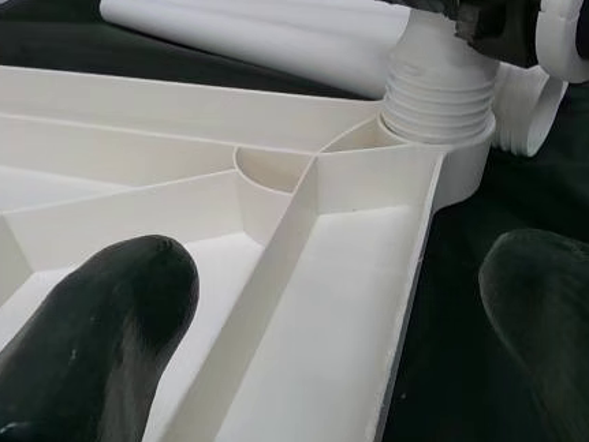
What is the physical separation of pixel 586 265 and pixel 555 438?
0.03 m

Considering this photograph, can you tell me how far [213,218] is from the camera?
0.25m

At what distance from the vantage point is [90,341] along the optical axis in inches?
2.60

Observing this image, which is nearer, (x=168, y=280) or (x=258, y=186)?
(x=168, y=280)

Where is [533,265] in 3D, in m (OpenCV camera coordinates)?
(0.038, 0.007, 0.087)

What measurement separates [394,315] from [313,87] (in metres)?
0.20

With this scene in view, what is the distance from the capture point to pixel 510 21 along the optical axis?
19.5 cm

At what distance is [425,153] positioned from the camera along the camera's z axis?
0.24 meters

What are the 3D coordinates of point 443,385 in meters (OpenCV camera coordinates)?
(0.050, 0.055, 0.186)

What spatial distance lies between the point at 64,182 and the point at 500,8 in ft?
0.76

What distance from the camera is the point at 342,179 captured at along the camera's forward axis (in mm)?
244

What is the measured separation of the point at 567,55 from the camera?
18.6 centimetres

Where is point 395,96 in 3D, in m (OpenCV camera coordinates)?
(0.047, -0.058, 0.254)

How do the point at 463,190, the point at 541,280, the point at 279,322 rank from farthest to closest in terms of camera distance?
the point at 463,190
the point at 279,322
the point at 541,280

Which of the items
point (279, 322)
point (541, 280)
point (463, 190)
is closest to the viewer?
point (541, 280)

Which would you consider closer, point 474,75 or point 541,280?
point 541,280

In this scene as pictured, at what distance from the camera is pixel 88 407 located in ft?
0.20

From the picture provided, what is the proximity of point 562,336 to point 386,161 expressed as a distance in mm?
171

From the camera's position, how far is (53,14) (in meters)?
0.49

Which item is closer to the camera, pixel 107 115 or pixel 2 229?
pixel 2 229

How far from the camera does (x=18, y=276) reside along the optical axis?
23.2 cm

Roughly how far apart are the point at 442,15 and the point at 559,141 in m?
0.11

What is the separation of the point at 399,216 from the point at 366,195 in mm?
18
